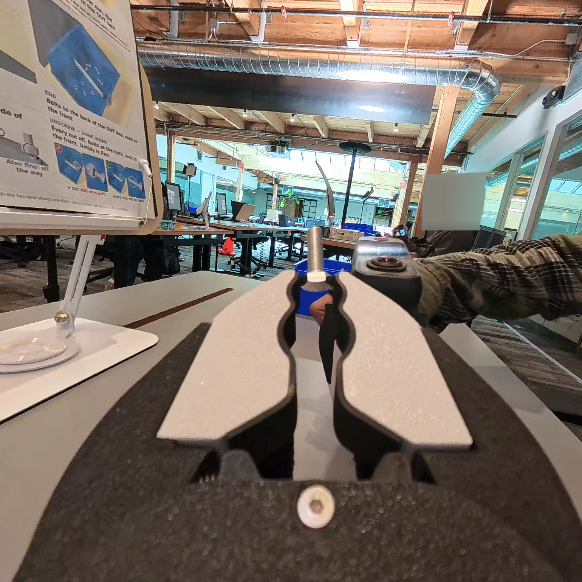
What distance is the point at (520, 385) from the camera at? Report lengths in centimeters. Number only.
41.5
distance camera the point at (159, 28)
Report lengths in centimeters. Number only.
413.3
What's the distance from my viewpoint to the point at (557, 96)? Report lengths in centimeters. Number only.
314.9
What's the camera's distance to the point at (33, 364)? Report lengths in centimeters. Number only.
33.3
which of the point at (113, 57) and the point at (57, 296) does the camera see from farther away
point at (57, 296)
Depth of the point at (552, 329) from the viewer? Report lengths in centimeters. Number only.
312.2
